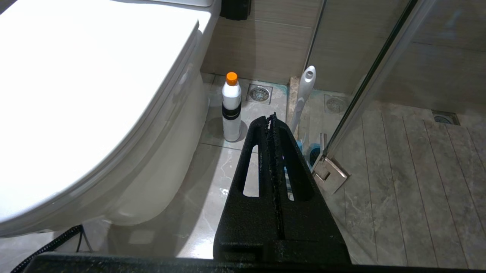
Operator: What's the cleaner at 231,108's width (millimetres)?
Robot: Close to 57 mm.
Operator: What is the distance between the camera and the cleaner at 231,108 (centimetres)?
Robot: I'd say 74.4 cm.
